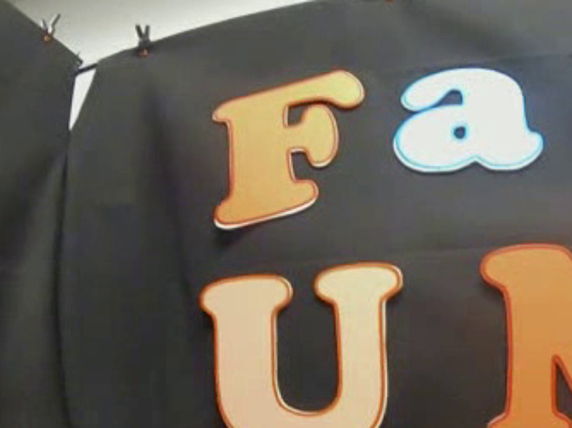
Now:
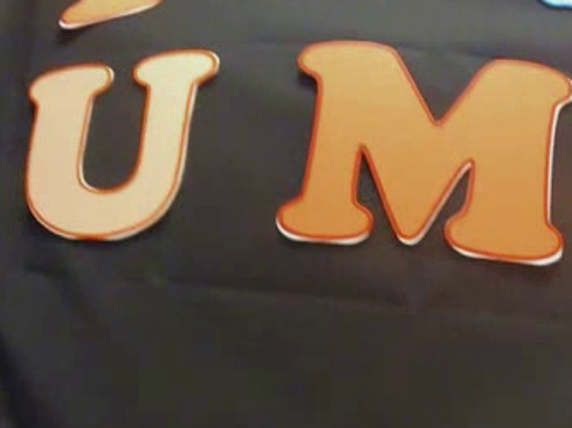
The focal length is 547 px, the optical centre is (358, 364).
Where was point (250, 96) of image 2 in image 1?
[434, 306]
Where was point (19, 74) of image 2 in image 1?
[178, 273]
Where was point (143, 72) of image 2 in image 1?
[324, 287]
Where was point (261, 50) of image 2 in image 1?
[437, 257]
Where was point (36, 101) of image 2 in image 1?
[211, 313]
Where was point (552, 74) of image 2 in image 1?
out of view
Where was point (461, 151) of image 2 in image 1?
out of view
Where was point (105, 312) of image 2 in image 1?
out of view
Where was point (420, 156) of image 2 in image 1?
out of view
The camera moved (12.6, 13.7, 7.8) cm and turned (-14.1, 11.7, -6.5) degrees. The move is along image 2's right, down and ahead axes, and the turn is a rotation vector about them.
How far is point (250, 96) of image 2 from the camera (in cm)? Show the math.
In image 1: (434, 306)
Lens distortion: too large to triangulate
Depth: about 64.5 cm
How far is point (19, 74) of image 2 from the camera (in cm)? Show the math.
In image 1: (178, 273)
Lens distortion: too large to triangulate
Depth: about 65.9 cm
